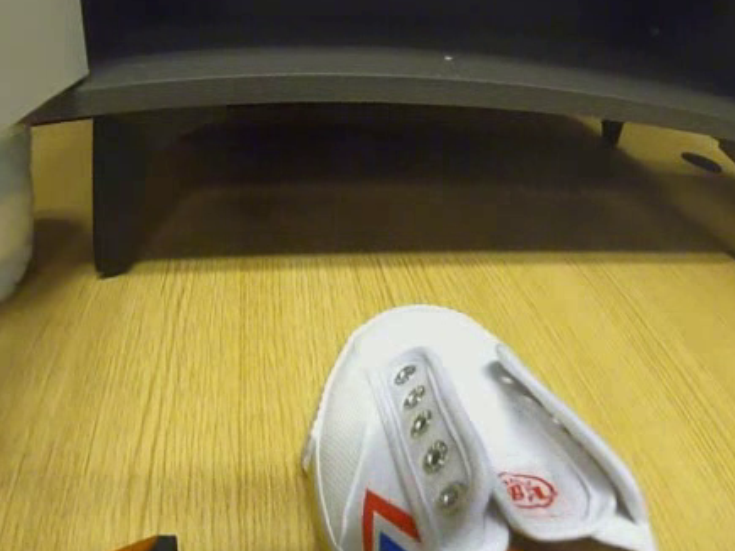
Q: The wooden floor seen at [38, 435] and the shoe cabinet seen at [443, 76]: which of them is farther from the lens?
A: The shoe cabinet lies farther out.
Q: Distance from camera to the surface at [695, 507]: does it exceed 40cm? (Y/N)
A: N.
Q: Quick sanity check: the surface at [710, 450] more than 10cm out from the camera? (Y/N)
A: Y.
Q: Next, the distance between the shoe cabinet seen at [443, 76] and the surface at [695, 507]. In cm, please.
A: Estimated: 25.7cm.
